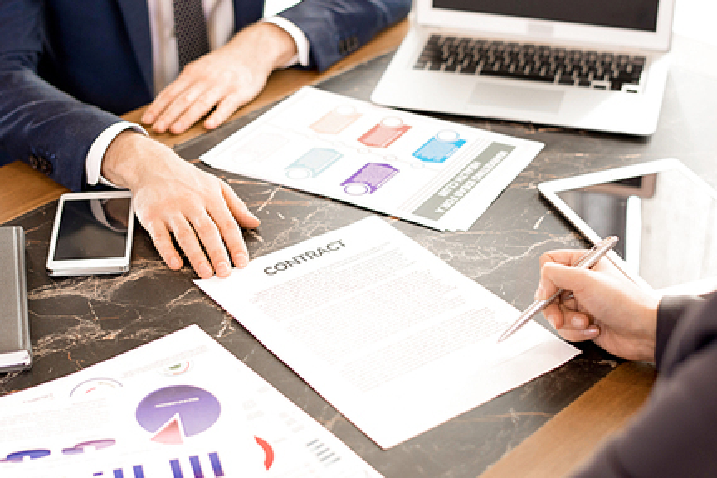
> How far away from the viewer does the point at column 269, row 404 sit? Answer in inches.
36.8in.
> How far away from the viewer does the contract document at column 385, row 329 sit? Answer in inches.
39.2in.
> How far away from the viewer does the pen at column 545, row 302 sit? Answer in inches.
39.1in.
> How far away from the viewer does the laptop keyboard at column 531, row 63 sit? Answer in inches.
54.6in.
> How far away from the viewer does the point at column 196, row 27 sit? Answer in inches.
60.8in.
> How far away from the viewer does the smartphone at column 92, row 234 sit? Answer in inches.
44.4in.
